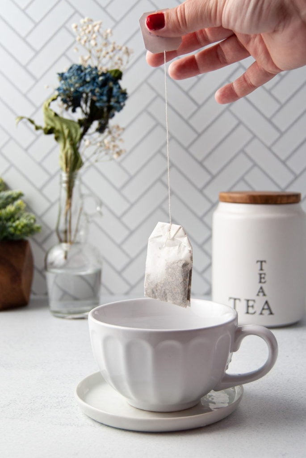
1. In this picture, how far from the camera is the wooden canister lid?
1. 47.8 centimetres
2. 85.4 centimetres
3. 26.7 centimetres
2.
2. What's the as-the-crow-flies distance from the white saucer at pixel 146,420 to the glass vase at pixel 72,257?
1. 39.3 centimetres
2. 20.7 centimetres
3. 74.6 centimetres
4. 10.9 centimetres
1.
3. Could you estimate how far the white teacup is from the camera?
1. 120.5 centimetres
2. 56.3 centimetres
2.
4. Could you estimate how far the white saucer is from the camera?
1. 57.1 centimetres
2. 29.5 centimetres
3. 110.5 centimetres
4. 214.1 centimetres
1.
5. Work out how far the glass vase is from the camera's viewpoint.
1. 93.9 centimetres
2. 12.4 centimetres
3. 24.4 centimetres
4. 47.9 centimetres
1.
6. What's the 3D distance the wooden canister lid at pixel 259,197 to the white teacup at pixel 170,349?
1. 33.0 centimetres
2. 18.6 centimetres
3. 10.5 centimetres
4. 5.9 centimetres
1.
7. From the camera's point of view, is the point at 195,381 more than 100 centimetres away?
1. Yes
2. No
2.
